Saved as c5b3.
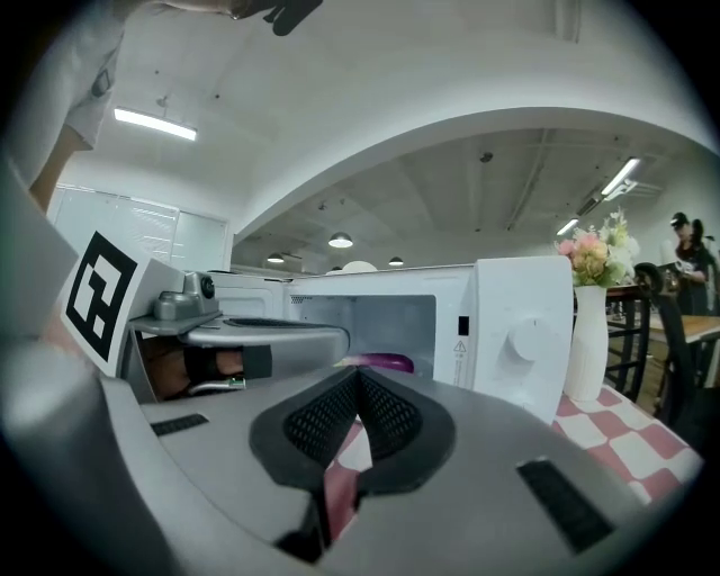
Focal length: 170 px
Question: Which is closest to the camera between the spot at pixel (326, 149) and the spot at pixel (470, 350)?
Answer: the spot at pixel (470, 350)

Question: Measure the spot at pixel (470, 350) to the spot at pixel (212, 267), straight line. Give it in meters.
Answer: 3.51 metres

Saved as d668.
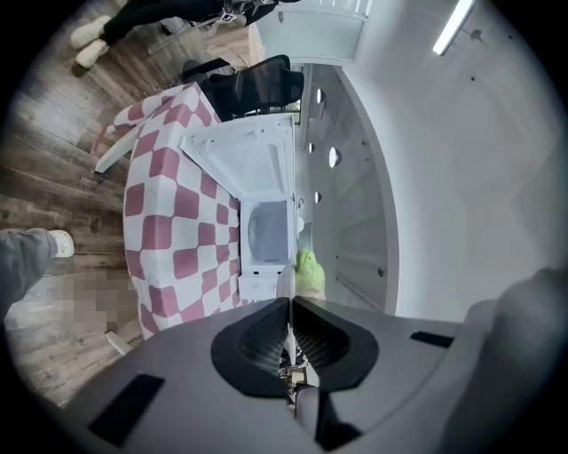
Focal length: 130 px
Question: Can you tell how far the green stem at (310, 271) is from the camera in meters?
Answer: 0.12 metres

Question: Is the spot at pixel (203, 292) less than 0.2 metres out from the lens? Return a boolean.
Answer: false

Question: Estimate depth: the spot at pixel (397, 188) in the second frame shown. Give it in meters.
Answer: 1.27 metres

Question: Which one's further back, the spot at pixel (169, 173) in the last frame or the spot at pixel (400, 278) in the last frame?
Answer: the spot at pixel (400, 278) in the last frame

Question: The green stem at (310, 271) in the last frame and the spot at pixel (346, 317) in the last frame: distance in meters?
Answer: 0.05 metres

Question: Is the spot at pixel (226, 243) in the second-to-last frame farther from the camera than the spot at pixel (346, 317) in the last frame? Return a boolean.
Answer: true

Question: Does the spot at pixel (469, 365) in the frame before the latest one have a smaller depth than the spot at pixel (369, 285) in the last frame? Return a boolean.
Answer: true

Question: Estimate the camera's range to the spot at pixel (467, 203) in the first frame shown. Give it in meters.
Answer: 2.88 metres

